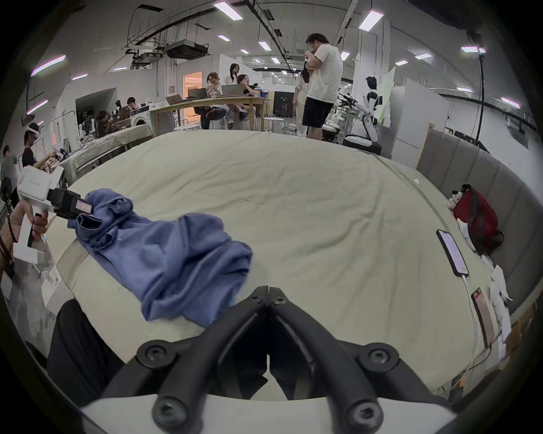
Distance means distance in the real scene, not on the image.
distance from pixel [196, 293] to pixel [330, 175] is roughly 47.5 cm
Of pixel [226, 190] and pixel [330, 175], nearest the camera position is pixel [226, 190].
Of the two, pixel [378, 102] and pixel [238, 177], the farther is pixel [378, 102].
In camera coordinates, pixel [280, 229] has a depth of 27.1 cm.
